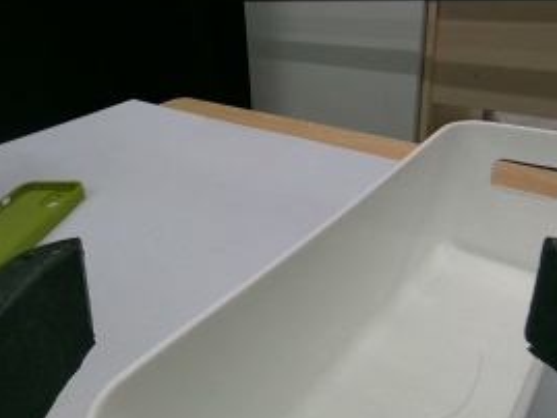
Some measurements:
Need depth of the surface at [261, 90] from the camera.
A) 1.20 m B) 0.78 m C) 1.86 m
C
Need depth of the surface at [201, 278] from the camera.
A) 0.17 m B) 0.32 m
B
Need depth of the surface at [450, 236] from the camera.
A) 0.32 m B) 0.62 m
A
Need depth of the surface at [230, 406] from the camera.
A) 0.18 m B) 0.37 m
A
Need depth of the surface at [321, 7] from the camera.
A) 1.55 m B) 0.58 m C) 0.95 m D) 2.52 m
A
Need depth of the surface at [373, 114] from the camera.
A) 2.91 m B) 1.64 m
B
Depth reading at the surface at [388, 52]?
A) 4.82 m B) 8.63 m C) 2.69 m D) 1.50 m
D
